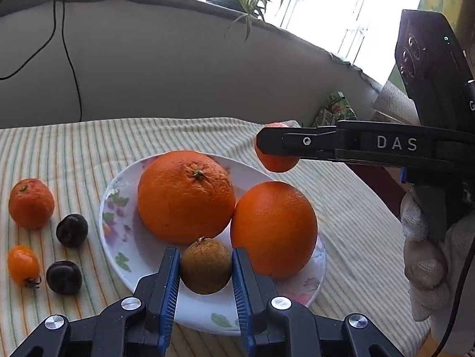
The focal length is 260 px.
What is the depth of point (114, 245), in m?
0.149
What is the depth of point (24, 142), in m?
0.239
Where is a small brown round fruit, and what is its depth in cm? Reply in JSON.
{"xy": [206, 265], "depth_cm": 11.0}
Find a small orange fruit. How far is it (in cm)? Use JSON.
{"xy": [24, 265], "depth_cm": 12.8}
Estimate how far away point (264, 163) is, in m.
0.185
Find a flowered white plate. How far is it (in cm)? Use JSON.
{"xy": [118, 221], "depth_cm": 17.0}
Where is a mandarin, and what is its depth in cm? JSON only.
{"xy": [276, 162], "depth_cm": 17.9}
